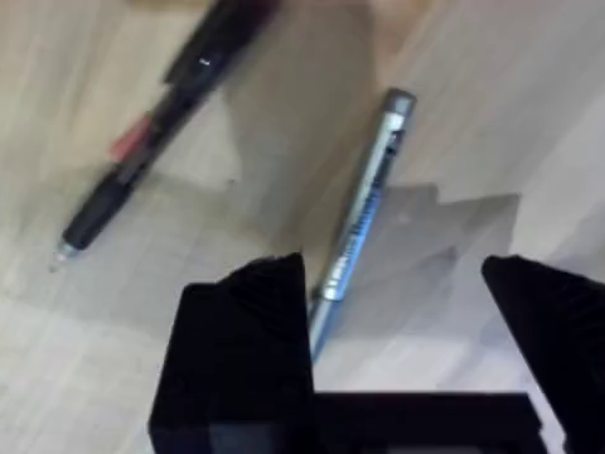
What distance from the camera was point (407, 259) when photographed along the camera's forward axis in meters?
0.23

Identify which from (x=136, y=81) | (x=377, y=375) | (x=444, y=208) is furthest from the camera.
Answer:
(x=377, y=375)

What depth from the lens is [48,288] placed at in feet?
0.64

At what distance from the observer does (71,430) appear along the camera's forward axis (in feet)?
0.77

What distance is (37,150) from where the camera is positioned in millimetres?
168

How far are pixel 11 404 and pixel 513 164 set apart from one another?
0.865 ft

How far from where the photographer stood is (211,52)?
0.517 ft

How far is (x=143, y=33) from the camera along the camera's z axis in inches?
6.22

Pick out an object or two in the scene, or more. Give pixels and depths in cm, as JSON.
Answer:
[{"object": "silvery pen", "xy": [361, 207], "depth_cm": 20.3}, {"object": "black pen", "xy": [164, 120], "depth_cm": 16.5}]

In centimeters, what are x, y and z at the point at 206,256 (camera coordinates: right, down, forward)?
(-4.3, 1.3, 20.3)

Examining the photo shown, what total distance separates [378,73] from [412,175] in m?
0.05

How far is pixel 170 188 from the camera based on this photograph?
185 millimetres

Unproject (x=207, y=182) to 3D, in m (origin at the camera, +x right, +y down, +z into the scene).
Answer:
(-0.039, -0.018, 0.187)

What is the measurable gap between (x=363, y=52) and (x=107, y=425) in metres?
0.22

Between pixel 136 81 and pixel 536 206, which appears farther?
pixel 536 206

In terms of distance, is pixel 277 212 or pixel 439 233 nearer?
pixel 277 212

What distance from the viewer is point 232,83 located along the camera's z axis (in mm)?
172

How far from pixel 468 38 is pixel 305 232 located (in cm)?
10.3
